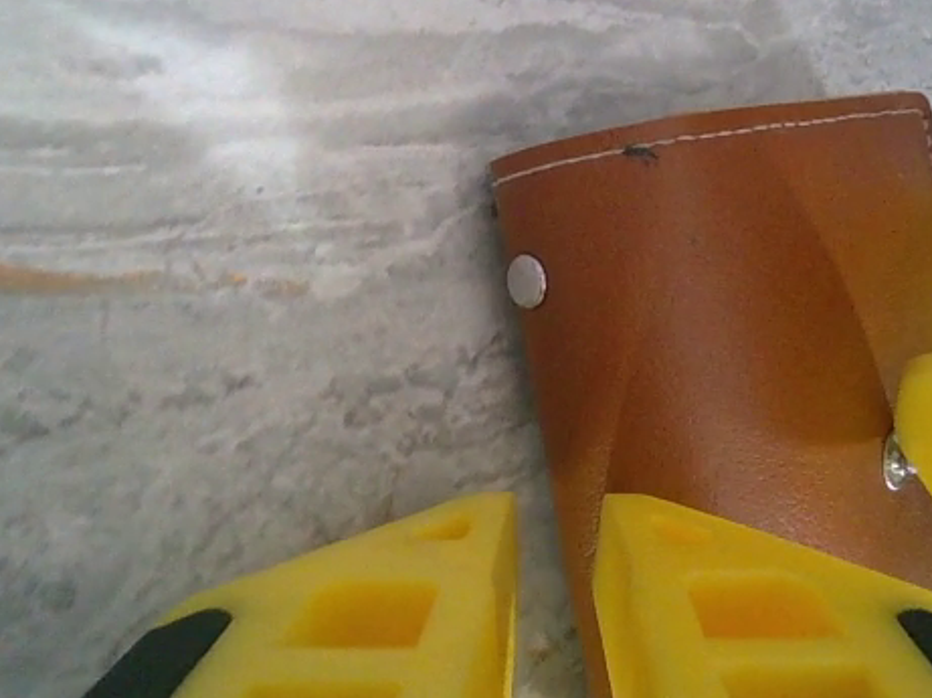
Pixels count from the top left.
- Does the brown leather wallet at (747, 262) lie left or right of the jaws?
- I'd say right.
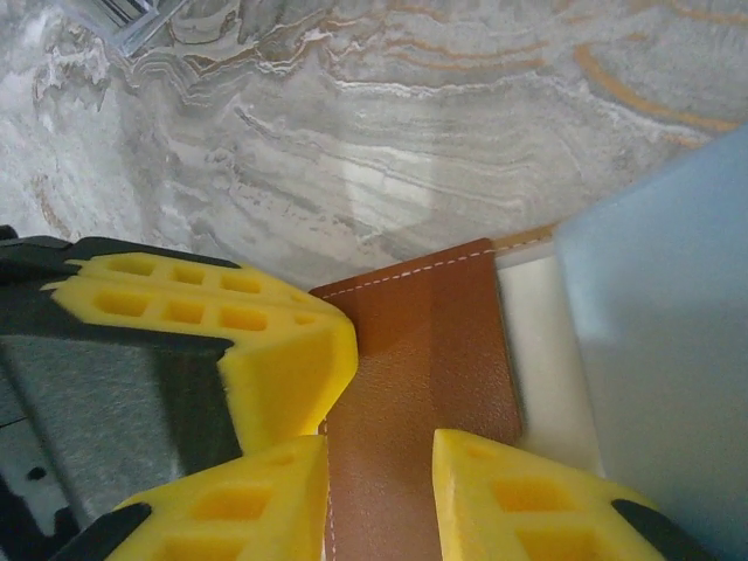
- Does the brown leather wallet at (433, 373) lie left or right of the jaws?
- I'd say right.
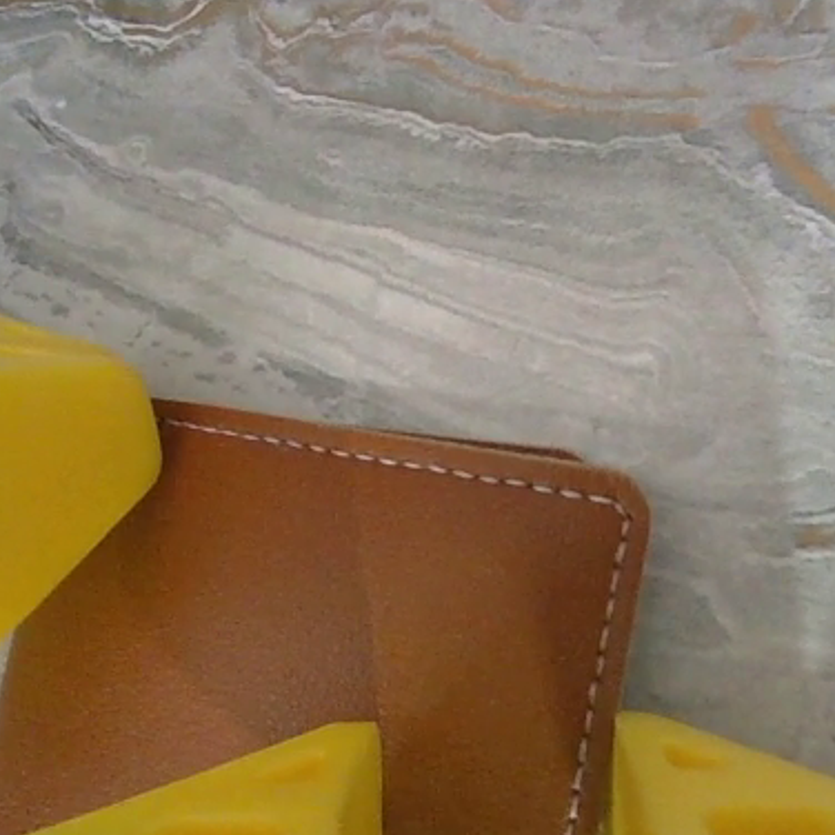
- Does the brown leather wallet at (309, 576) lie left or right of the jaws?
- I'd say left.
